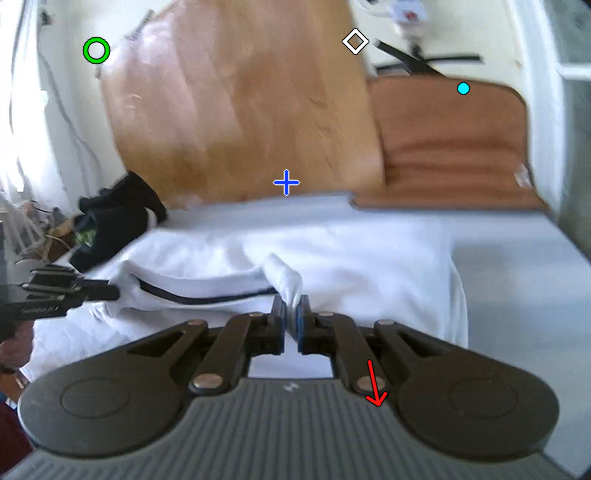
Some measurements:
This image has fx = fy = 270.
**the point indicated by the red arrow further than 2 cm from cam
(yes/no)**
Yes

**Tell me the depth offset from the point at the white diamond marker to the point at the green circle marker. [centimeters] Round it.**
18

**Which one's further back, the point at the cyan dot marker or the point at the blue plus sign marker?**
point at the blue plus sign marker

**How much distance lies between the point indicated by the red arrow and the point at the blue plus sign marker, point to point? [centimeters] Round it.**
53

